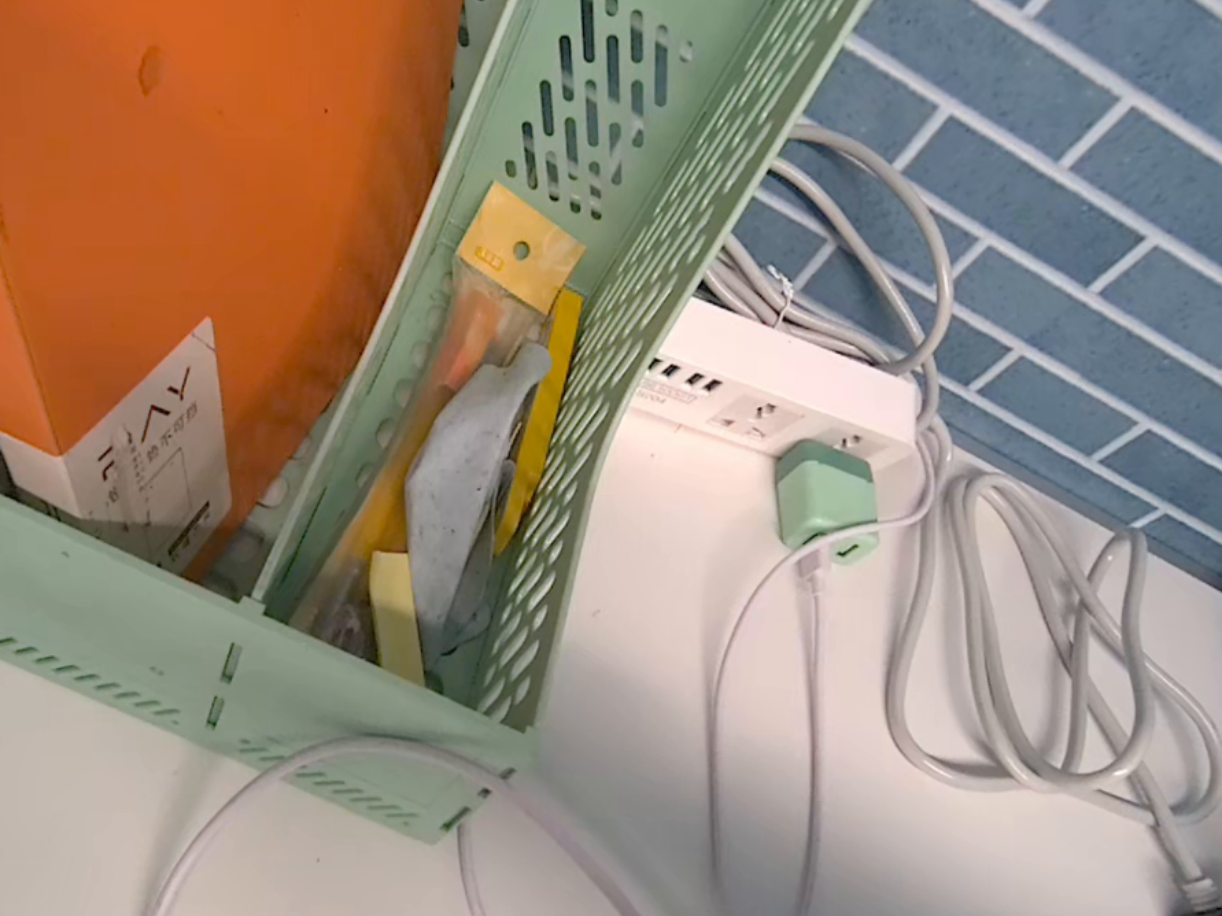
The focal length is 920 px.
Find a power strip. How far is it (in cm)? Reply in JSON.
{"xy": [737, 383], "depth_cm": 41.9}
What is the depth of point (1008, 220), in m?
0.474
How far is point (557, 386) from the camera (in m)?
0.399
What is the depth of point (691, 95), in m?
0.367
